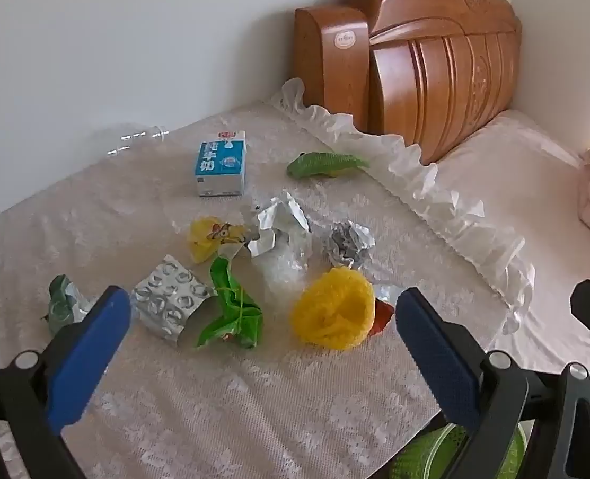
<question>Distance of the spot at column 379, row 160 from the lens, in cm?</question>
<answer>Around 47.4 centimetres.</answer>
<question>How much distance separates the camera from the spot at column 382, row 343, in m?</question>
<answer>The depth is 0.323 metres.</answer>
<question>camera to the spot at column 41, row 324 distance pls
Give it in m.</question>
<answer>It's about 0.293 metres away.</answer>
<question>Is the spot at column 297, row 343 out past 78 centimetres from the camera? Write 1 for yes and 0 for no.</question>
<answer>0</answer>
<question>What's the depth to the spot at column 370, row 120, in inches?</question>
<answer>That's 26.6 inches.</answer>
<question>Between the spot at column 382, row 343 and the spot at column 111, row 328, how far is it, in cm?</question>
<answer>It's about 28.7 centimetres.</answer>
